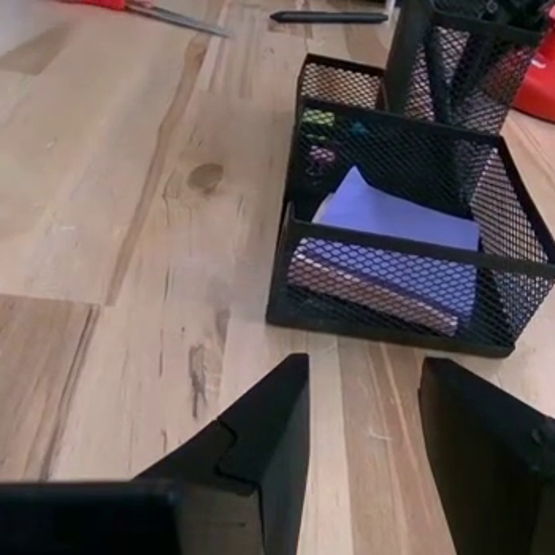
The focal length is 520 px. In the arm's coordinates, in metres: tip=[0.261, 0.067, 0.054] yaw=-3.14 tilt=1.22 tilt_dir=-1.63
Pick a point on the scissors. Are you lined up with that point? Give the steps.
Scissors: at (187, 22)
Going straight down, the gripper lands at: (317, 521)
Error right in the image: about -0.122 m
Error up in the image: about 0.412 m
Image right, in the arm's axes = (cos(yaw), sin(yaw)) = (cos(-3.14), sin(-3.14)) = (-1.000, -0.002)
Image up, in the arm's axes = (-sin(yaw), cos(yaw)) = (0.002, -1.000)
Move = error right * image right + error up * image up = -0.122 * (-1.000, -0.002) + 0.412 * (0.002, -1.000) = (0.123, -0.412) m
Goal = tip + move = (0.261, 0.067) + (0.123, -0.412) = (0.384, -0.345) m
Length of the move = sqrt(0.123^2 + (-0.412)^2) = 0.430 m
Lined up (within 0.02 m)? 0.430 >= 0.02, so no
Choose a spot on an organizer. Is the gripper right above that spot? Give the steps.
Organizer: at (373, 286)
Going straight down, the gripper lands at: (317, 521)
Error right in the image: about 0.018 m
Error up in the image: about 0.086 m
Image right, in the arm's axes = (cos(yaw), sin(yaw)) = (cos(-3.14), sin(-3.14)) = (-1.000, -0.002)
Image up, in the arm's axes = (-sin(yaw), cos(yaw)) = (0.002, -1.000)
Move = error right * image right + error up * image up = 0.018 * (-1.000, -0.002) + 0.086 * (0.002, -1.000) = (-0.018, -0.086) m
Goal = tip + move = (0.261, 0.067) + (-0.018, -0.086) = (0.243, -0.019) m
Length of the move = sqrt((-0.018)^2 + (-0.086)^2) = 0.088 m
Lined up (within 0.02 m)? 0.088 >= 0.02, so no
